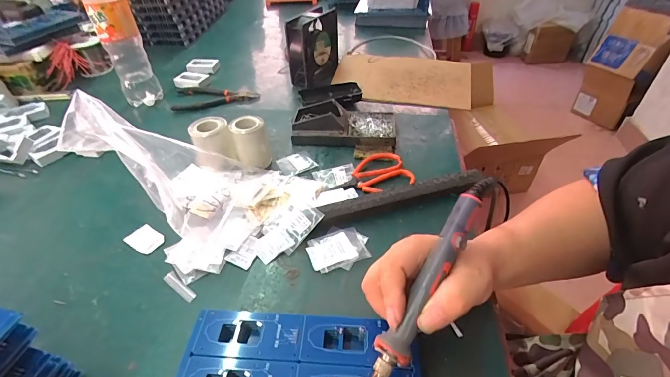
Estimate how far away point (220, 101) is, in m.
0.647
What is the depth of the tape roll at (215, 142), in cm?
48.9
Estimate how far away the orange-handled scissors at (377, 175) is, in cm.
47.1
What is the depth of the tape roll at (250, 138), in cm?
49.8
